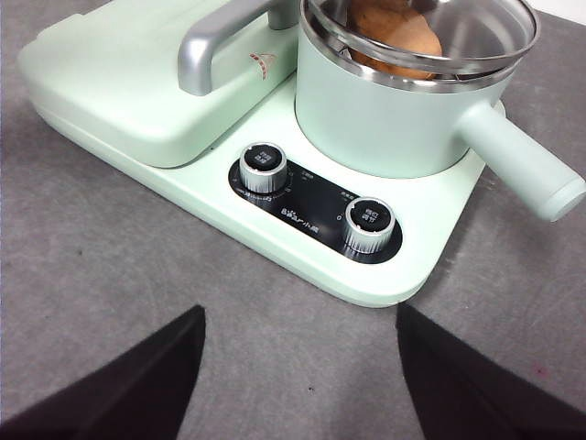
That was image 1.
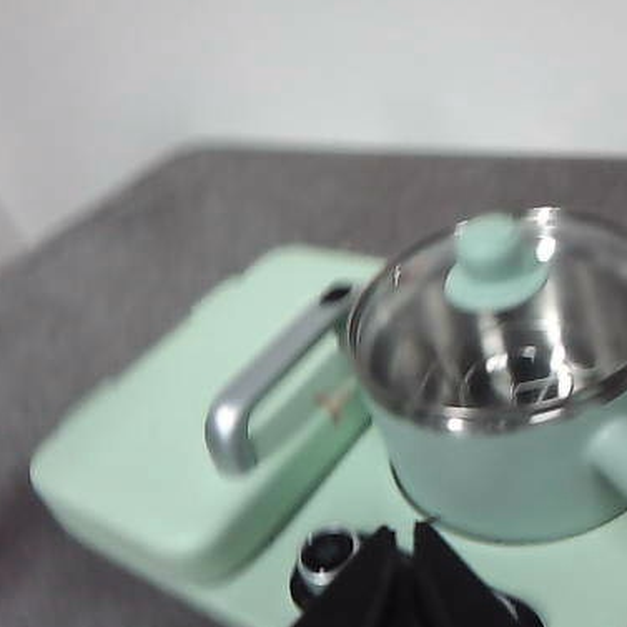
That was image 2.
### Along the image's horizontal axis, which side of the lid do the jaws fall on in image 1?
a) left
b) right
a

